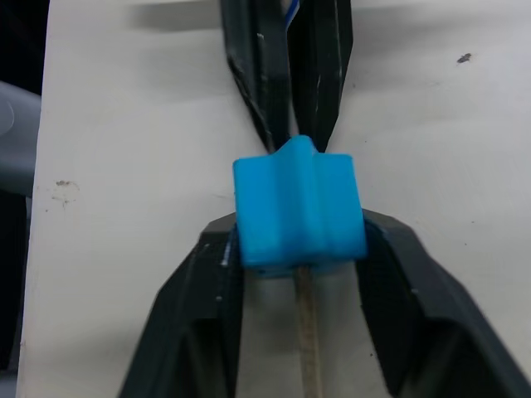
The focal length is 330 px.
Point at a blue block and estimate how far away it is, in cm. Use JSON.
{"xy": [299, 215], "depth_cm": 7.5}
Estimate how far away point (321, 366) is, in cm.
8.6
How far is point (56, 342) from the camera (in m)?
0.09
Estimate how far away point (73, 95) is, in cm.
12.2
